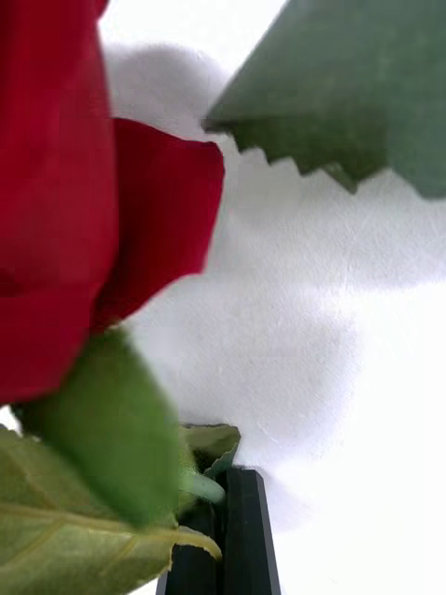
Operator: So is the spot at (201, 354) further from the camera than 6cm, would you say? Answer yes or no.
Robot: yes
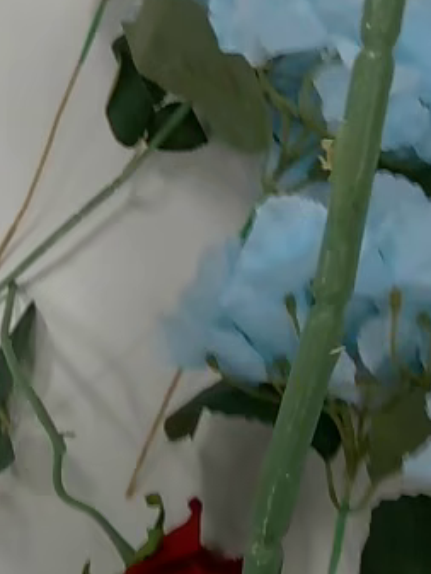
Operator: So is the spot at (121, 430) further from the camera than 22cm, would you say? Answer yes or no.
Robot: yes
